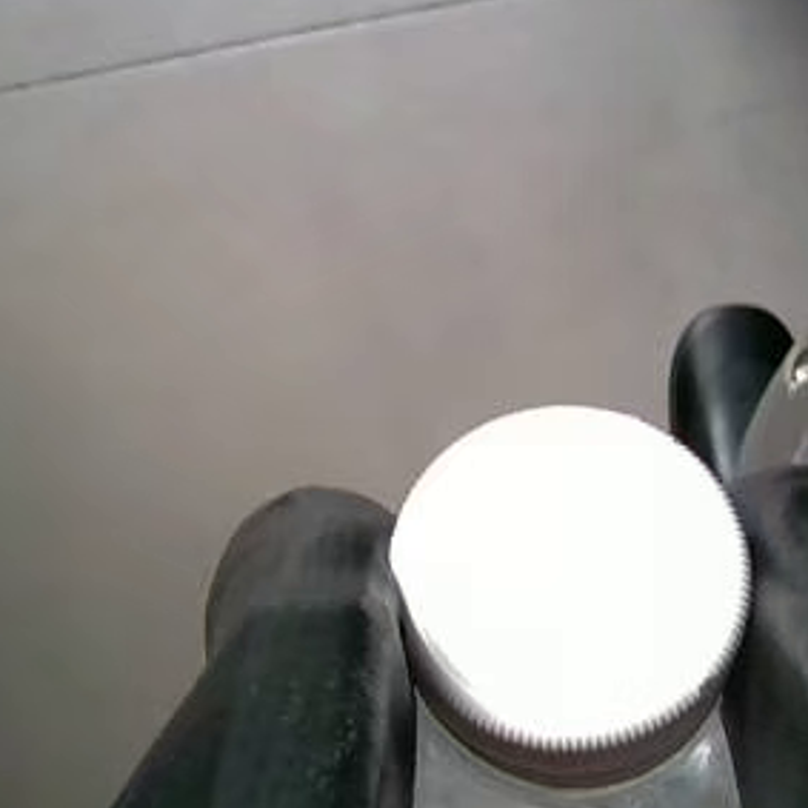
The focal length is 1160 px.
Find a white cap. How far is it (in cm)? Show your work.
Location: (569, 561)
Edges: (540, 408), (612, 778)
Size in pixels = sqrt((612 - 540)^2 + (778 - 408)^2) = 377 px
Actual size ≈ 2.9 cm
Depth = focal length * actual size / size in pixels = 1160 * 2.9 / 377 = 8.9 cm
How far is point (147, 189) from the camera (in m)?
0.643
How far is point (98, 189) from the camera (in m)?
0.646
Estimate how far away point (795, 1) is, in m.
0.582
